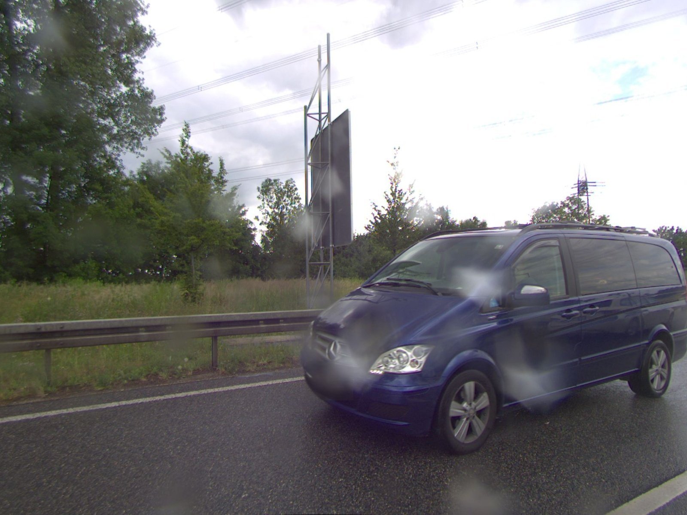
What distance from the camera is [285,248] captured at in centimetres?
3913

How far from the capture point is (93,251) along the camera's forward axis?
2550 cm

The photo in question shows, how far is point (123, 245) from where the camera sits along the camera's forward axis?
27931 mm

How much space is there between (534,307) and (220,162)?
12.3m

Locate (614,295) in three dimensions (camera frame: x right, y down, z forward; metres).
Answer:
(2.93, 0.39, 4.71)

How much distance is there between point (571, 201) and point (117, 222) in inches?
2662

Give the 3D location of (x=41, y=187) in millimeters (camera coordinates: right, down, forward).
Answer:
(-17393, -3854, 23586)

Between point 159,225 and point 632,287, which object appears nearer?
point 632,287

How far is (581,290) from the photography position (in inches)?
168

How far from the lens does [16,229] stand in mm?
24957

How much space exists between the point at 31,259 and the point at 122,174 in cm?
1074

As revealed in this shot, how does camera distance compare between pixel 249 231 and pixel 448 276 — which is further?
pixel 249 231

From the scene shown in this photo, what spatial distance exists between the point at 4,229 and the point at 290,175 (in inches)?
887

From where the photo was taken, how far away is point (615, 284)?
4804 mm

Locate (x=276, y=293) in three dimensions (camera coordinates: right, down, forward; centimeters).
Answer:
(-234, 120, 1452)

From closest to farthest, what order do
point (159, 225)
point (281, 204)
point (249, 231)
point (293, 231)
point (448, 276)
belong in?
point (448, 276) < point (159, 225) < point (249, 231) < point (281, 204) < point (293, 231)

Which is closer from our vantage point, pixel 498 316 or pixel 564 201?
pixel 498 316

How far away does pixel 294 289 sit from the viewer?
15485mm

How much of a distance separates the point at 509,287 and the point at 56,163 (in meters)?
27.0

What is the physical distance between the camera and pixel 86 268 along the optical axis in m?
24.9

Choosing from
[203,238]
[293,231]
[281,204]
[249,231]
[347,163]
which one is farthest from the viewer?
[293,231]

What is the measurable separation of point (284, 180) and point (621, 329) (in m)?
37.2

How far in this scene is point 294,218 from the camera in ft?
141
